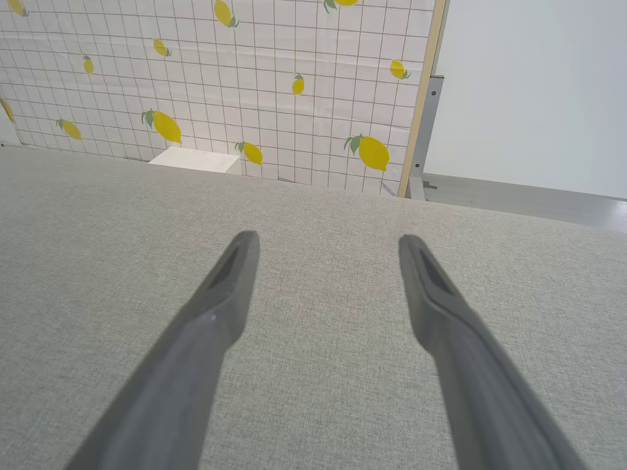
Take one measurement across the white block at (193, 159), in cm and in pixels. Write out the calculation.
Real size ≈ 23.3 cm
Endpoints: (160, 155), (241, 165)
Apparent size = √((241 − 160)² + (165 − 155)²) = 82 px
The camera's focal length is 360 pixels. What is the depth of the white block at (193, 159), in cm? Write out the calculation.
Distance from the camera = focal length × real size / apparent size = 360 × 23.3 / 82 = 102.3 cm
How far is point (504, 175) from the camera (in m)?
1.071
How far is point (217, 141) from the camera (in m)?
1.002
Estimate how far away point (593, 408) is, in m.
0.223
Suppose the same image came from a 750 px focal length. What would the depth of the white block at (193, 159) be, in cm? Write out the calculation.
Distance from the camera = focal length × real size / apparent size = 750 × 23.3 / 82 = 213.1 cm
